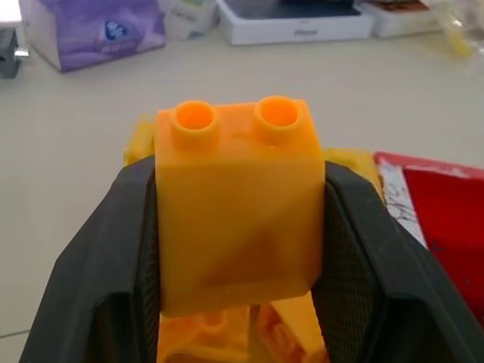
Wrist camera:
Prompt: What does the block at 236,194 measure across?
Options: 3.1 cm | 6.2 cm | 12.4 cm
Response: 3.1 cm

